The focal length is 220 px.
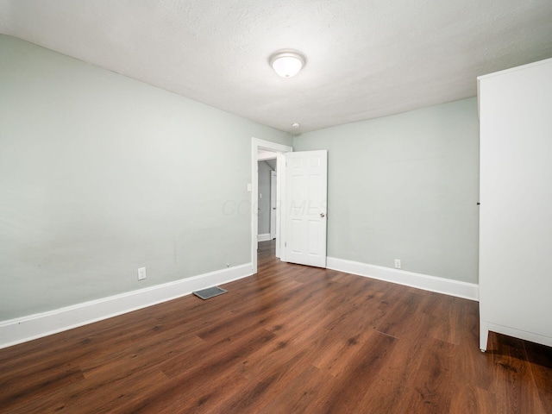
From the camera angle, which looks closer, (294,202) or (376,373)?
(376,373)

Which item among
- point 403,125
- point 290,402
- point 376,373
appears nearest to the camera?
point 290,402

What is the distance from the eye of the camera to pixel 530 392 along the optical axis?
55.8 inches

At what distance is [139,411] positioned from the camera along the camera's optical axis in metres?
1.28

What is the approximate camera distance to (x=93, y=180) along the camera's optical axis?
2215 mm

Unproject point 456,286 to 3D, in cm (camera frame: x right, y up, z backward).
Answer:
(233, -103, -288)

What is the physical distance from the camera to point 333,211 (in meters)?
4.04

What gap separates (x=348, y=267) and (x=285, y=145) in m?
2.54

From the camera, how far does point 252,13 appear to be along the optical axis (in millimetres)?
1551

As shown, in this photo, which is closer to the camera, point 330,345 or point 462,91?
point 330,345

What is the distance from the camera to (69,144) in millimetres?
2088

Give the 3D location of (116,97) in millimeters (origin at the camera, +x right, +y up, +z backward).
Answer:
(-1675, 1151, -2344)

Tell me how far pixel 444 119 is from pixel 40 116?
14.6 ft

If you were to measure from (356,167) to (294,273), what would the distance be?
207cm

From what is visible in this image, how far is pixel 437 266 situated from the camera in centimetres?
304

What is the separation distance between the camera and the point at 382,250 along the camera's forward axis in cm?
350

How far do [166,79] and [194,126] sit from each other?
0.64 metres

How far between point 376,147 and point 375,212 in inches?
40.5

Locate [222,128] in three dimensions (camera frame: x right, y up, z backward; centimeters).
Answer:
(-80, 115, -331)

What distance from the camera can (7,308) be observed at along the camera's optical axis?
183cm

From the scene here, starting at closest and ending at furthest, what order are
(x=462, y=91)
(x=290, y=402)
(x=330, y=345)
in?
(x=290, y=402), (x=330, y=345), (x=462, y=91)

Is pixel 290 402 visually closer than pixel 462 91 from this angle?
Yes

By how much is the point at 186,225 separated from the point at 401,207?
10.1 ft
